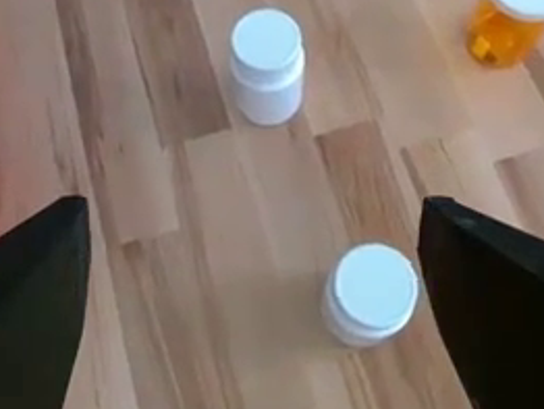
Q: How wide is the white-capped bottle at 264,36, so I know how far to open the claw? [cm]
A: ~3.8 centimeters
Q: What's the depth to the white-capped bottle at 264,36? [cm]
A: ~34.4 centimeters
